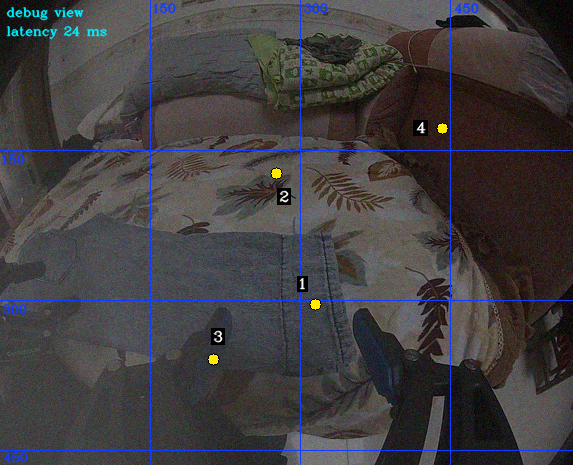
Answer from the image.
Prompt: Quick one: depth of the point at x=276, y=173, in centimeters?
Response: 44.9

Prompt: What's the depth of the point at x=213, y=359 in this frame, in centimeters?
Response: 8.6

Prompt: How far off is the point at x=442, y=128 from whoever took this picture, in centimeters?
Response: 42.6

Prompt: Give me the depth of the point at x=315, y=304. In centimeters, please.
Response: 22.0

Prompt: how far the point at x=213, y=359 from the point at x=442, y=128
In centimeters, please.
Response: 68.8

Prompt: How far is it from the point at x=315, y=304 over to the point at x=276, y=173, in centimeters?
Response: 32.4

